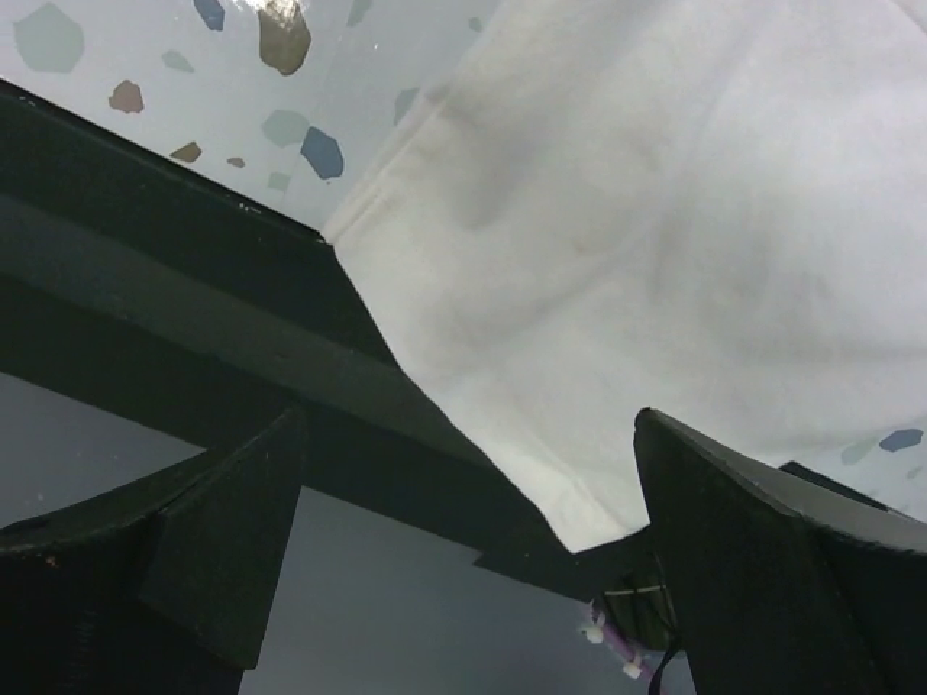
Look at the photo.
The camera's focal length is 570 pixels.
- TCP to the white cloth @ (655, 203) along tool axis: 68 millimetres
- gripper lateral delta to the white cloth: right by 57 millimetres
